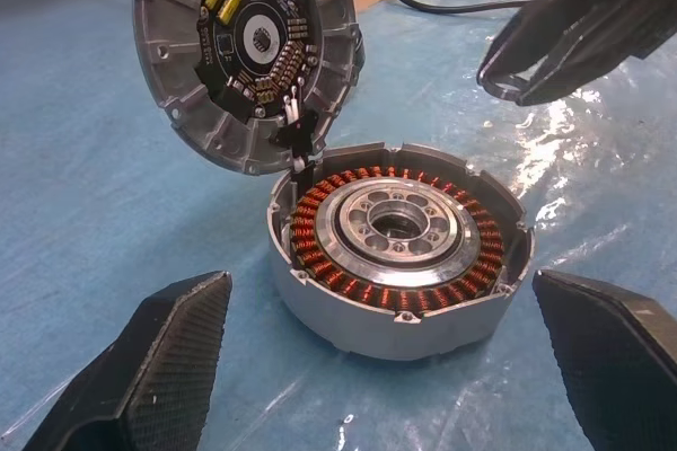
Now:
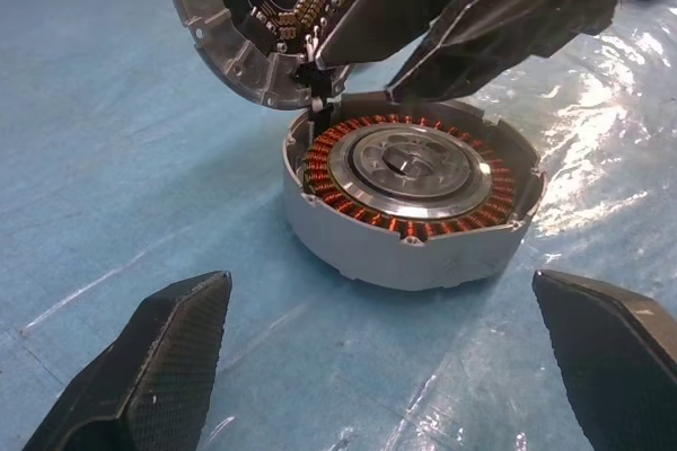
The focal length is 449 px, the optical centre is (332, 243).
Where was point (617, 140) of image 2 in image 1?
[593, 170]
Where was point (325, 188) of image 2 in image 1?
[313, 258]
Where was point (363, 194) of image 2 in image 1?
[353, 262]
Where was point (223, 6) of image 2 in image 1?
[199, 81]
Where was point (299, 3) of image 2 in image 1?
[275, 67]
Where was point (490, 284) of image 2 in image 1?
[484, 341]
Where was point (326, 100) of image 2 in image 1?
[308, 159]
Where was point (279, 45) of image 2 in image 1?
[257, 111]
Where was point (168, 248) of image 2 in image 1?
hidden
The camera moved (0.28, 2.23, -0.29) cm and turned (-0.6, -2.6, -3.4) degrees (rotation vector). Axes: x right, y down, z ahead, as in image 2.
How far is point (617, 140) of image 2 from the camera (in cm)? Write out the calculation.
Same point in image 1: (593, 170)
Lens distortion: small
Without the rotation = (593, 170) rotated by (0.6, 2.6, 3.4) degrees = (626, 180)
Disparity in y = 180 − 140 = 40 px
Pixels from centre = 180 − 243 = -63 px
Depth = (focal length × move down − pixels from centre × move ahead) / disparity = (449 × 2.23 − (-63) × (-0.29)) / 40 = (1001.27 − 18.27) / 40 = 983 / 40 = 24.6 cm
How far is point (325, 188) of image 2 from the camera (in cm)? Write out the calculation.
Same point in image 1: (313, 258)
Lens distortion: small
Without the rotation = (313, 258) rotated by (0.6, 2.6, 3.4) degrees = (333, 253)
Disparity in y = 253 − 188 = 65 px
Pixels from centre = 253 − 243 = 10 px
Depth = (focal length × move down − pixels from centre × move ahead) / disparity = (449 × 2.23 − 10 × (-0.29)) / 65 = (1001.27 − (-2.9)) / 65 = 1004.17 / 65 = 15.4 cm
